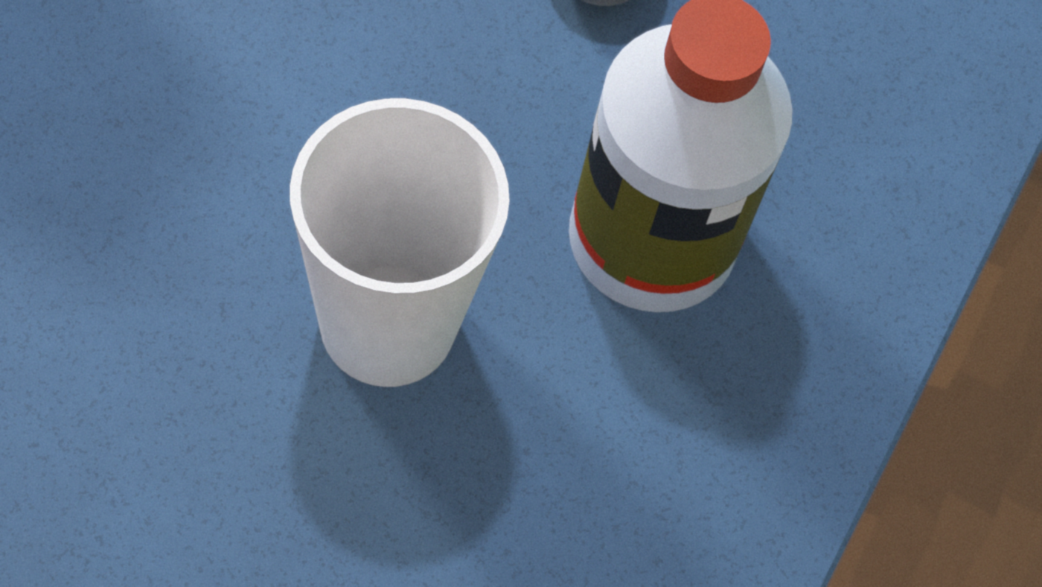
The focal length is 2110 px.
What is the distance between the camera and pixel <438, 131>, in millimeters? 650
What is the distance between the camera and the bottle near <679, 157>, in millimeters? 642
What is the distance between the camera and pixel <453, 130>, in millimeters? 646
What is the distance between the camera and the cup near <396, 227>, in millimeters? 701
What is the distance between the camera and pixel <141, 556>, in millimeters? 675
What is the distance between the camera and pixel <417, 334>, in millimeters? 657
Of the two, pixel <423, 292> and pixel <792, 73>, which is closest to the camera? pixel <423, 292>
